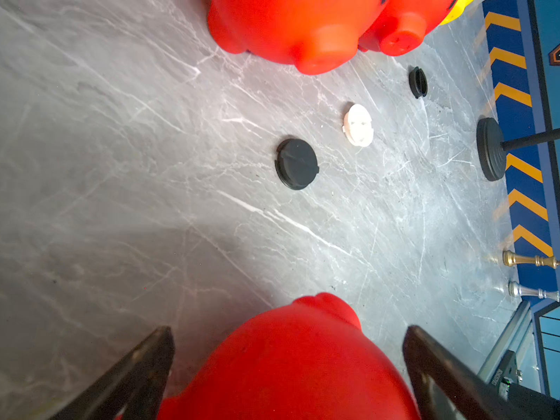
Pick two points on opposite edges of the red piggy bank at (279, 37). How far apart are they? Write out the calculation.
True size ≈ 8.5 cm
Opposite edges: (212, 37), (359, 37)
Apparent size = 359 - 212 = 147 px
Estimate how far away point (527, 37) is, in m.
0.539
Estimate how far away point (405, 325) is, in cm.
24.7
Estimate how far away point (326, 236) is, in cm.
18.8
